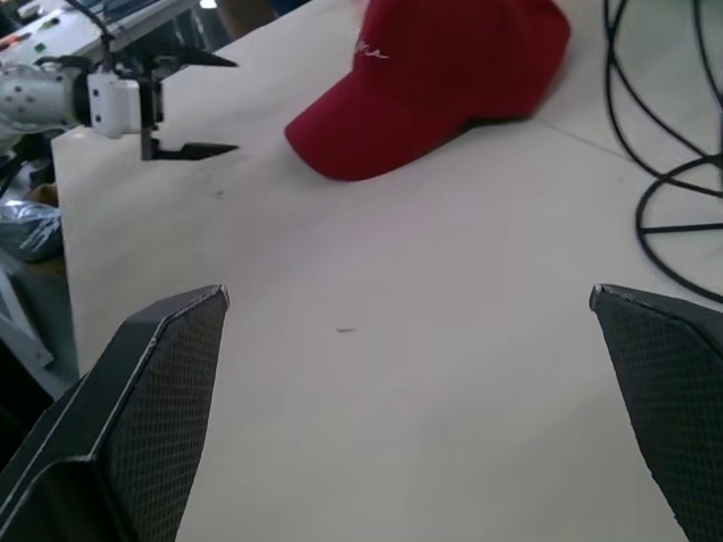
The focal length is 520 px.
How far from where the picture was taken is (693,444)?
0.076 m

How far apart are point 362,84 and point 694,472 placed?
44.4 cm

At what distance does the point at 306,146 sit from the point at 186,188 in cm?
13.6

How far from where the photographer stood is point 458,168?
0.423m

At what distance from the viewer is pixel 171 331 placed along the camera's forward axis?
2.90 inches

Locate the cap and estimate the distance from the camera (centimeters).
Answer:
(445, 57), 43.7 centimeters

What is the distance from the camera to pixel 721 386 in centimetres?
7.0

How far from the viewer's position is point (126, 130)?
459 mm

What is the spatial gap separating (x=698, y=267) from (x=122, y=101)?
445mm

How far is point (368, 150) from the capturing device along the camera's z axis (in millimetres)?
455

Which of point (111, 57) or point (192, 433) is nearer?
point (192, 433)

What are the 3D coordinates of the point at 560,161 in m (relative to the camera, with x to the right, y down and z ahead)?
(0.146, -0.081, 0.392)

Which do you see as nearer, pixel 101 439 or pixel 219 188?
pixel 101 439

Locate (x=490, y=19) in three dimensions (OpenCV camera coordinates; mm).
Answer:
(104, -204, 427)

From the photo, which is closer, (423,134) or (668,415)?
(668,415)

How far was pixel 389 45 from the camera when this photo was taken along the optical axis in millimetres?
450

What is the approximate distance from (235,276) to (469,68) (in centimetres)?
25.6

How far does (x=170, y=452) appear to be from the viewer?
0.233 ft
